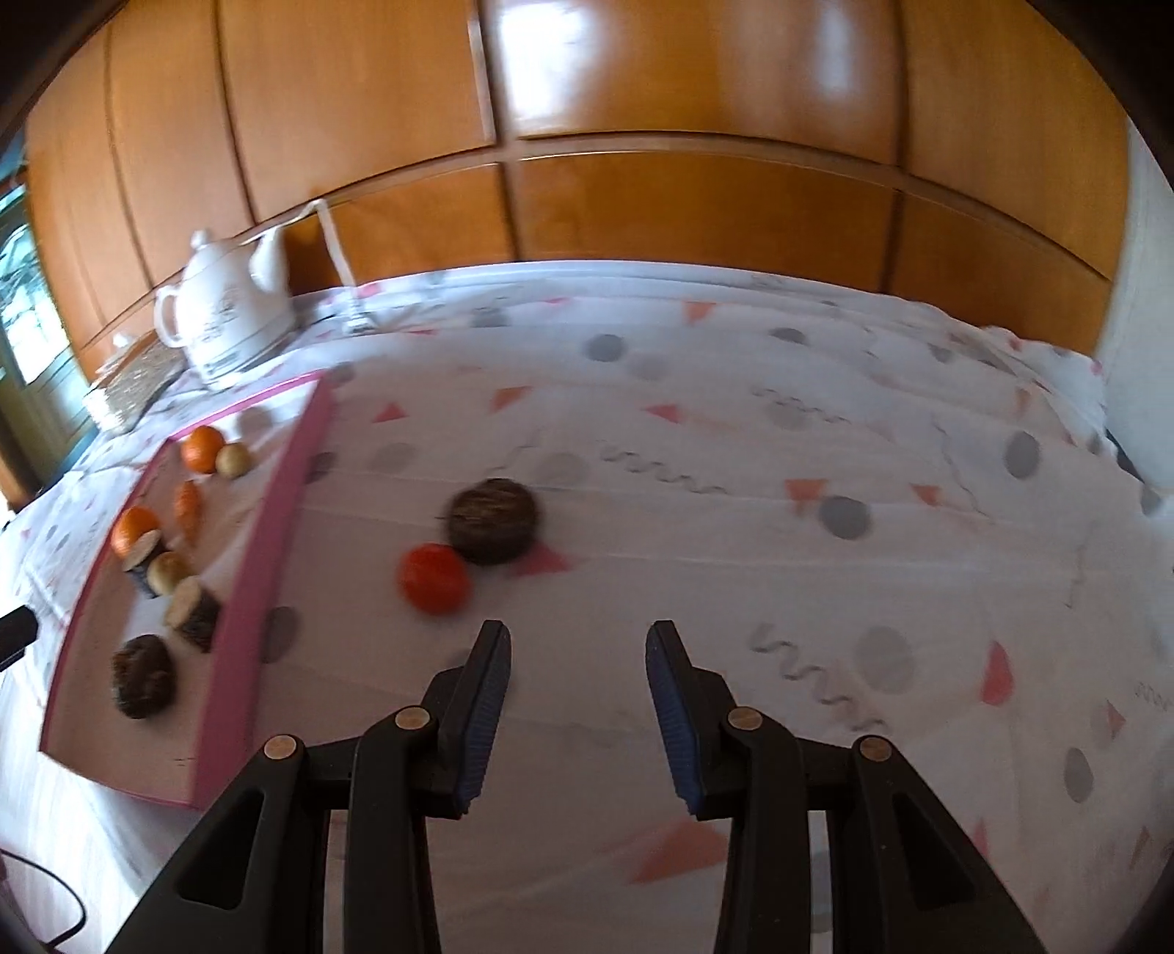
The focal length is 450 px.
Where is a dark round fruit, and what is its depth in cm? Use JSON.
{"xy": [494, 530], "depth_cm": 18.5}
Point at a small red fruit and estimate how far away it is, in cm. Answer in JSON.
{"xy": [433, 577], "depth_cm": 16.9}
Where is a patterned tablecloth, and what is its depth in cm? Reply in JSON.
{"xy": [808, 455], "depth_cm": 23.1}
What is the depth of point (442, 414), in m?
0.283
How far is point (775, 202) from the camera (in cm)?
32.0
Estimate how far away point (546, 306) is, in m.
0.321
